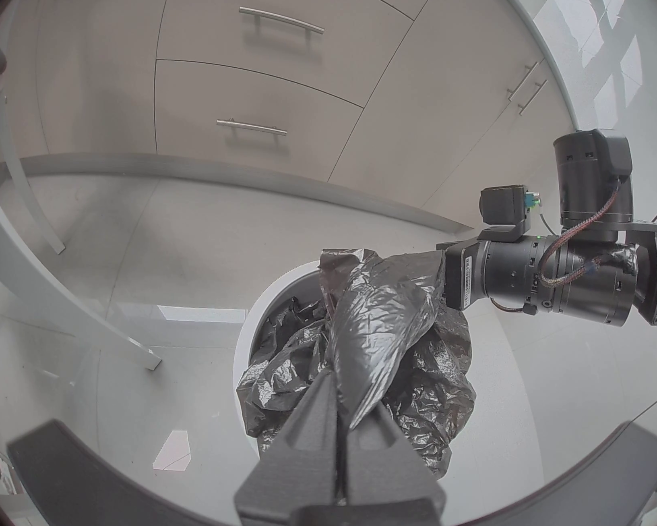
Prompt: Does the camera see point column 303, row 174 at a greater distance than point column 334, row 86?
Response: Yep

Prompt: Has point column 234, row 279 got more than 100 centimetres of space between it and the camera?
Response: Nope

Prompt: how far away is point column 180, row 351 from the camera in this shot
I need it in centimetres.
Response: Roughly 30.9 centimetres from the viewpoint.

